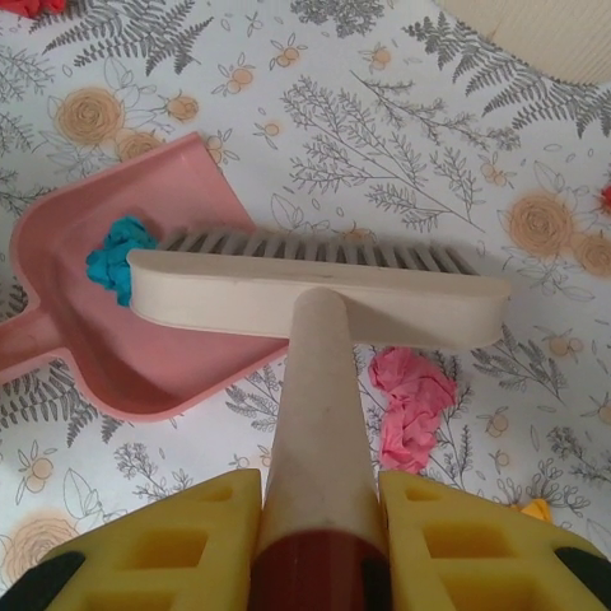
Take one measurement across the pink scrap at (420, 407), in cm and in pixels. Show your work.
Physical size ≈ 3.7 cm
Edge pixels: (383, 412), (454, 404)
Apparent size = √((454 − 383)² + (412 − 404)²) = 71 px
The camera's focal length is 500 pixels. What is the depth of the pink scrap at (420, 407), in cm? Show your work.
Distance = focal length × physical size / apparent size = 500 × 3.7 / 71 = 26.1 cm
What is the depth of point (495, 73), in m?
0.338
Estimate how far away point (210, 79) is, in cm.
32.0
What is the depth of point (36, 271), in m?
0.267
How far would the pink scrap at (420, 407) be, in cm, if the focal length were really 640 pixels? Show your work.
Distance = focal length × physical size / apparent size = 640 × 3.7 / 71 = 33.4 cm
